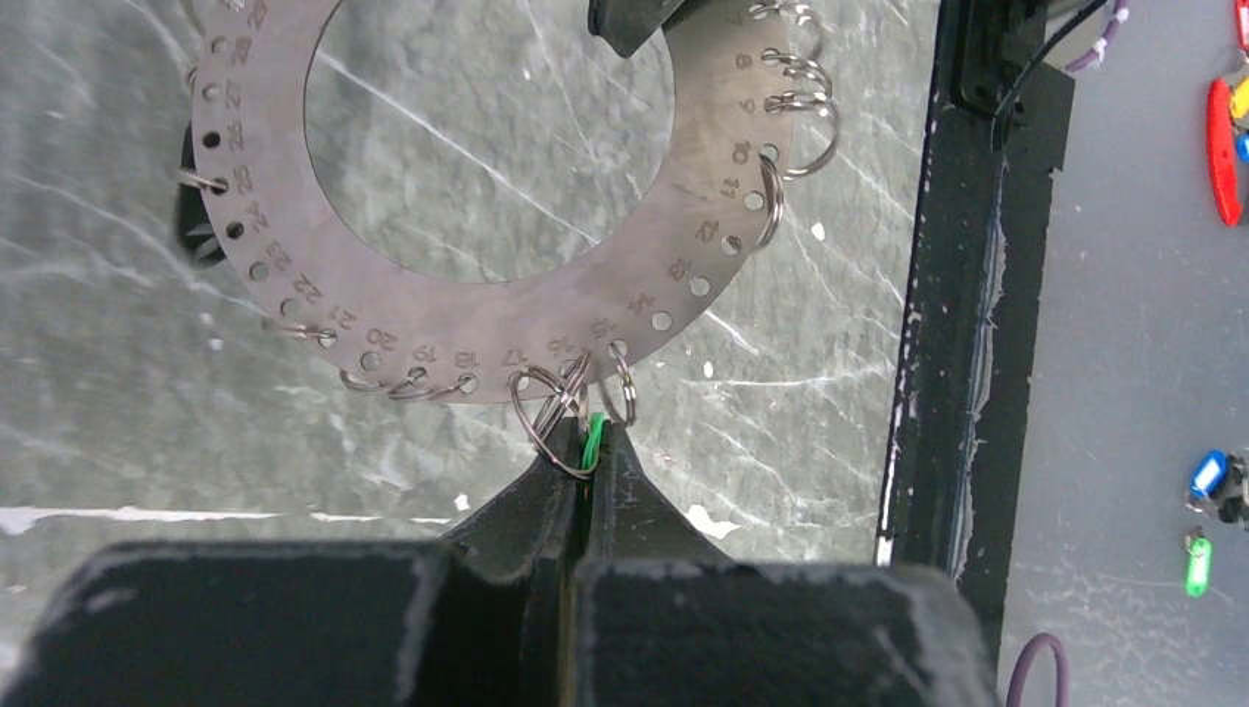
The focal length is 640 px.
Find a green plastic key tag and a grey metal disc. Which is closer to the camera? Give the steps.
Green plastic key tag: at (1199, 548), depth ≈ 52.0 cm
Grey metal disc: at (635, 287), depth ≈ 14.4 cm
Depths: 14.4 < 52.0
Answer: grey metal disc
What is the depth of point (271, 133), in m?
0.15
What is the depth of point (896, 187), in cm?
38.7
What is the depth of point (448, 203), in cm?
28.6
